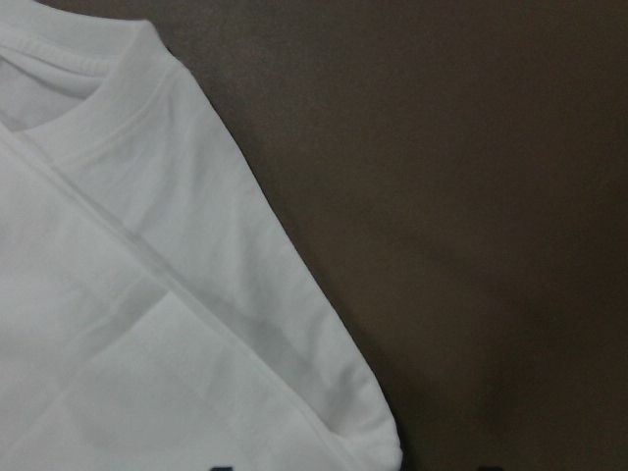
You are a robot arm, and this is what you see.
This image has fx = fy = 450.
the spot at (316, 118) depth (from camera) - 7.4 in.
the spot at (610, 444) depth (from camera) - 6.0 in.
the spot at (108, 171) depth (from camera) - 7.8 in.
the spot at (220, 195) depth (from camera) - 7.3 in.
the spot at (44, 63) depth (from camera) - 8.0 in.
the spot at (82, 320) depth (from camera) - 7.4 in.
